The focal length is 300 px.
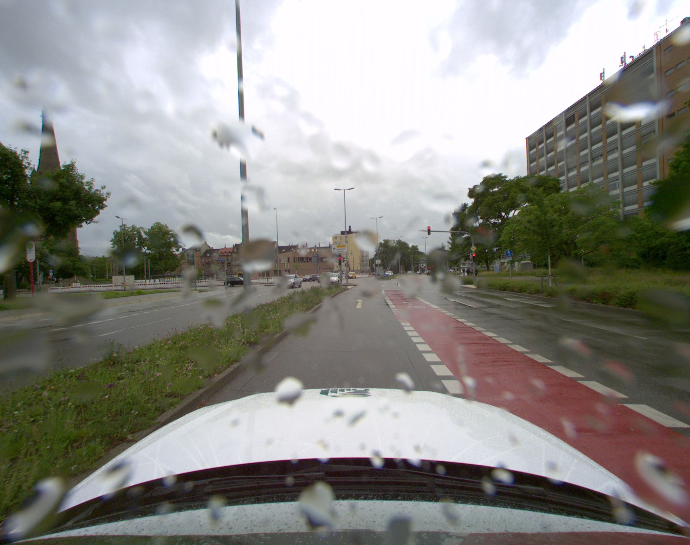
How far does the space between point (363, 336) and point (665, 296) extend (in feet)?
32.9

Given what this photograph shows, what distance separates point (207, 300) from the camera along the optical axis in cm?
1986

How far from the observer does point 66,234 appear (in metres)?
22.2

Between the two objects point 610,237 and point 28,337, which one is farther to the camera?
point 610,237

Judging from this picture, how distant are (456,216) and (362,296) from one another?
55.2 m

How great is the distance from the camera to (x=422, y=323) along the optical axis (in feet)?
29.4

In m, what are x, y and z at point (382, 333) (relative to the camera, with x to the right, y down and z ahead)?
(0.92, 1.50, 7.55)

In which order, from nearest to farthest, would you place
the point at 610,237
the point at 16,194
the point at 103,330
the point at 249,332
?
the point at 249,332 < the point at 103,330 < the point at 16,194 < the point at 610,237

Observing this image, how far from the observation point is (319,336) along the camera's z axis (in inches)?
287

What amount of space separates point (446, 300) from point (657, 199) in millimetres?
10833

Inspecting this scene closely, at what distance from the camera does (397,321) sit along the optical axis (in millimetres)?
9438

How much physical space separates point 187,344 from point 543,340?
24.1 ft

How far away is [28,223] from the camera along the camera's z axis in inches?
782

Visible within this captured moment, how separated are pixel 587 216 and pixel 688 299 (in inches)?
766

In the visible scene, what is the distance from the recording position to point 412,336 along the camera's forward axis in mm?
7007

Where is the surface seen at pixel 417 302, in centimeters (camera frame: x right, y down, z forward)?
(364, 147, 1529)

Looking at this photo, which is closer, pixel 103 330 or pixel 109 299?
pixel 103 330

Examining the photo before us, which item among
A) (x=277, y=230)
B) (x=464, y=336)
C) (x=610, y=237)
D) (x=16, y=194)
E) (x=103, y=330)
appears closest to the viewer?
(x=464, y=336)

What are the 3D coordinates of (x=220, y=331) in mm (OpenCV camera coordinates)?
(-2896, 1343, 6955)

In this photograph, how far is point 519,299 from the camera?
16.0 meters

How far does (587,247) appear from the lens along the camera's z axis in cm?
2638

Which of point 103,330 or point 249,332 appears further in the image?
point 103,330

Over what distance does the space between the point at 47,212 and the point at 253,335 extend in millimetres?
23173
